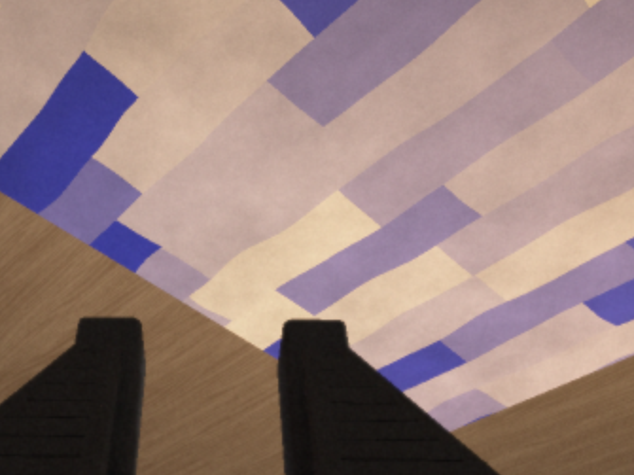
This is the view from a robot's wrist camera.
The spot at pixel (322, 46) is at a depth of 38 cm.
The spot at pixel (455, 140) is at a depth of 43 cm.
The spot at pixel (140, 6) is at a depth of 35 cm.
